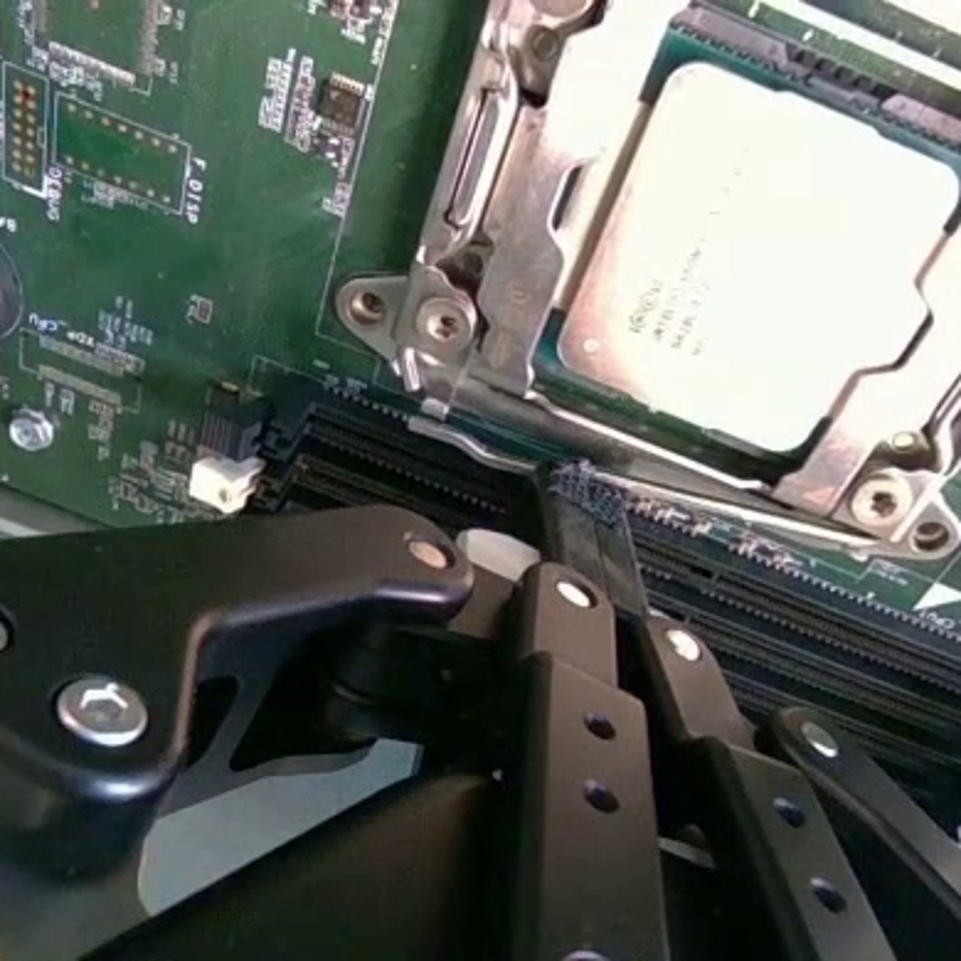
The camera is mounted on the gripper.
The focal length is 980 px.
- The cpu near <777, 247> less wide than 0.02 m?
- Nope.
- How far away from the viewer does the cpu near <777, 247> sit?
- Approx. 12.3 cm.
